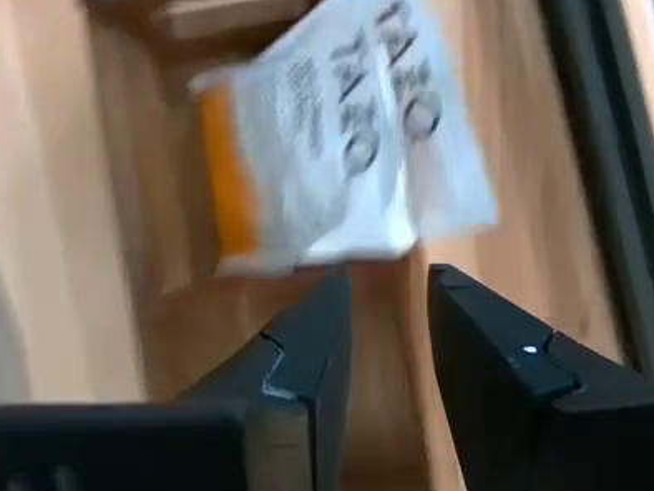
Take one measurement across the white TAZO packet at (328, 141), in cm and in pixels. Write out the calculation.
Real span ≈ 6.3 cm
Opposite edges: (293, 29), (365, 258)
Apparent span = √((365 - 293)² + (258 - 29)²) = 240 px
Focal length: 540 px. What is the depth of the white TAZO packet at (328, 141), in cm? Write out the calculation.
Distance = focal length · real span / apparent span = 540 · 6.3 / 240 = 14.2 cm
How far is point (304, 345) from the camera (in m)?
0.071
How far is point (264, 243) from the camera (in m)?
0.161
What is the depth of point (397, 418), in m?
0.181
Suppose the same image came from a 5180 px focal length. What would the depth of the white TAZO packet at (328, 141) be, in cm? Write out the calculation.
Distance = focal length · real span / apparent span = 5180 · 6.3 / 240 = 136.0 cm
